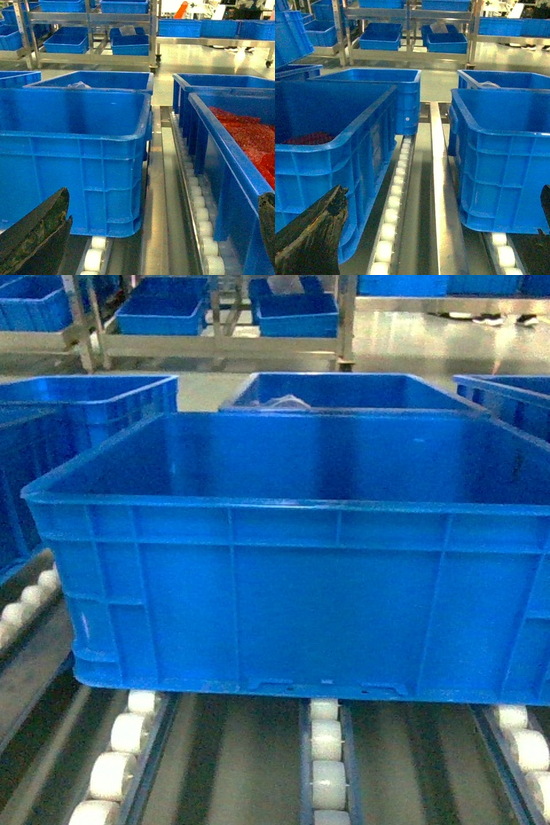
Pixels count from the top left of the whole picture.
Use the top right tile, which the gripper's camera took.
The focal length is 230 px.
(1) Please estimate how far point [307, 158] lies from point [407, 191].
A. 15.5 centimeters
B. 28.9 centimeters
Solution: B.
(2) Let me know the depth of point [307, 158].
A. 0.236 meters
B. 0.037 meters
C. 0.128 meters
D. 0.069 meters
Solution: A.
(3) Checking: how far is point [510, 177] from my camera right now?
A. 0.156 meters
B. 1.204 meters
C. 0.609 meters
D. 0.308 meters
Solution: D.
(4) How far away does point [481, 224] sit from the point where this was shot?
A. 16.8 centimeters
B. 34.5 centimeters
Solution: B.
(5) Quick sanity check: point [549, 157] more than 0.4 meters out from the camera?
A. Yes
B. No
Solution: B.
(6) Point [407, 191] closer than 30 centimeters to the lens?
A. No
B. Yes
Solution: A.
